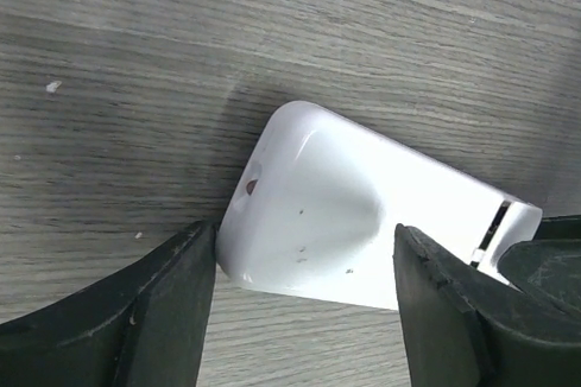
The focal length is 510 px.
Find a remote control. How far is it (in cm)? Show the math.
Pixel: (341, 204)
Edges: (342, 302), (413, 151)
Apparent size = sqrt((413 - 342)^2 + (302 - 151)^2) = 167 px
True size ≈ 5.3 cm
Distance from the camera = focal length * true size / apparent size = 510 * 5.3 / 167 = 16.2 cm
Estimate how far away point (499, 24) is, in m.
0.184
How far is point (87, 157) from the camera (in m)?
0.128
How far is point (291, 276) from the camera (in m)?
0.149
